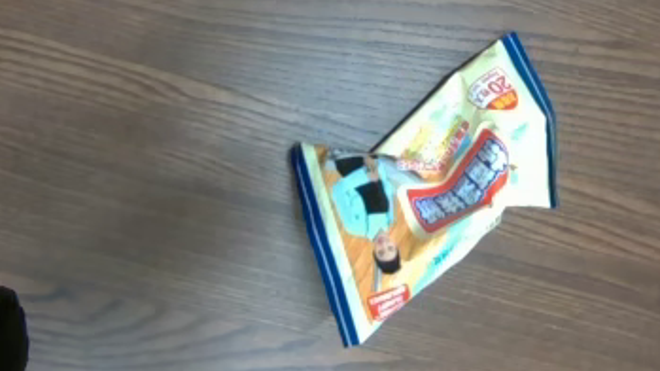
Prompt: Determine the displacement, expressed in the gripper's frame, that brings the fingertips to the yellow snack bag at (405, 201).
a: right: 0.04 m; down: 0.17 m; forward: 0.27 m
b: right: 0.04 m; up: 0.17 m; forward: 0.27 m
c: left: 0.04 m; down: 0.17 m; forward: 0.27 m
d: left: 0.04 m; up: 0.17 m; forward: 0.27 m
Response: a: right: 0.04 m; down: 0.17 m; forward: 0.27 m

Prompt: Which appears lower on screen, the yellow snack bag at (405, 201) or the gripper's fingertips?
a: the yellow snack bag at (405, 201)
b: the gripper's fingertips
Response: b: the gripper's fingertips

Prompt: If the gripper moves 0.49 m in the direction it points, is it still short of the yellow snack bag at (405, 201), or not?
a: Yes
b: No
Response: b: No

